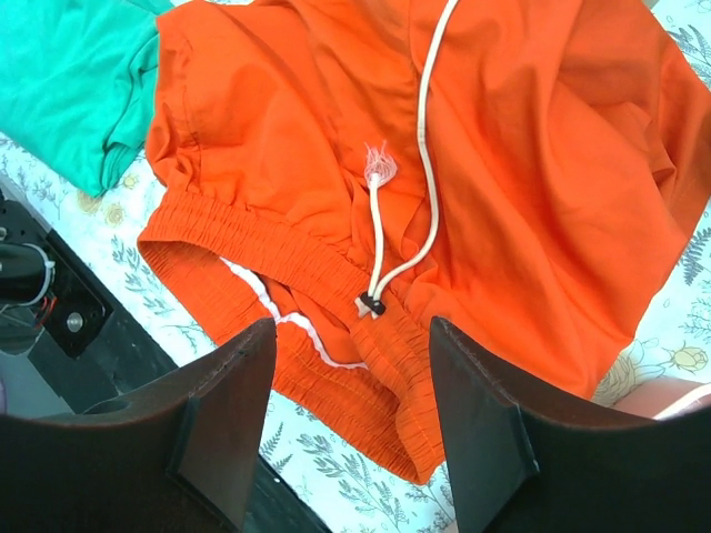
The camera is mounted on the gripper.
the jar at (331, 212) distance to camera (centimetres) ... can't see any jar
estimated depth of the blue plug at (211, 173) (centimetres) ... can't see any blue plug
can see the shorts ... YES
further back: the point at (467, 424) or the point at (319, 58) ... point at (319, 58)
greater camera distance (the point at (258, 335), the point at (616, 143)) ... point at (616, 143)
